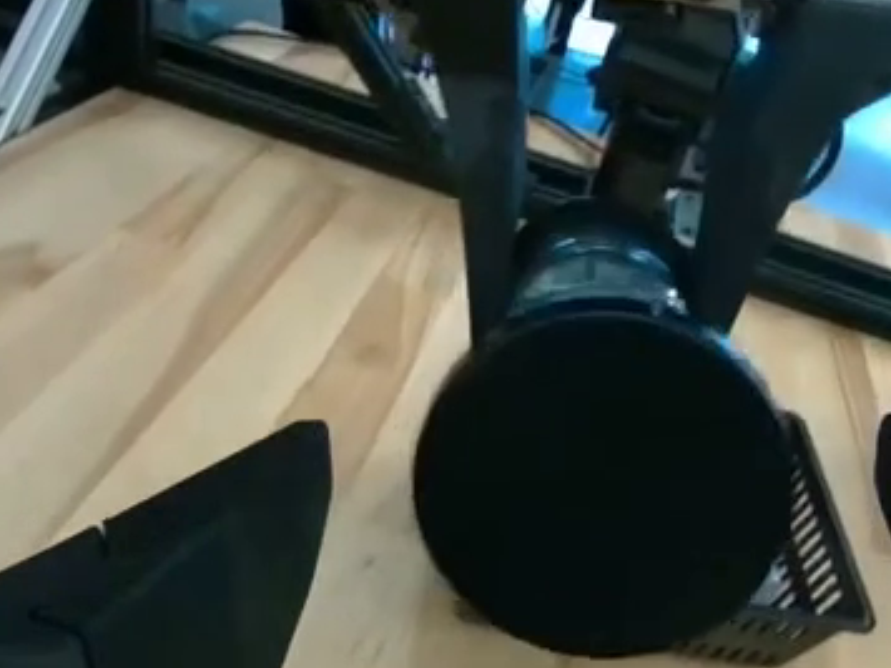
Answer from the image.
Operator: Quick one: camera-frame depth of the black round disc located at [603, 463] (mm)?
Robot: The depth is 97 millimetres.
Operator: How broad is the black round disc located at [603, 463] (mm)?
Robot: I'd say 44 millimetres.
